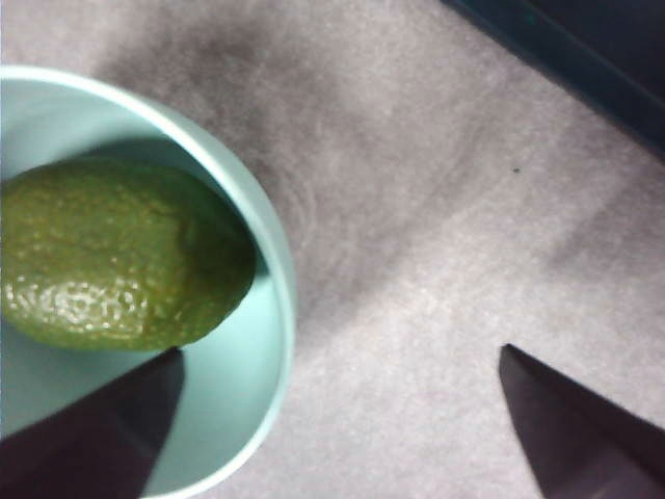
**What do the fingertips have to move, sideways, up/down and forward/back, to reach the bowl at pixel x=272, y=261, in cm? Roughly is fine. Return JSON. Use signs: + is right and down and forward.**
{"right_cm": -2, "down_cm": -3, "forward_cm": -1}

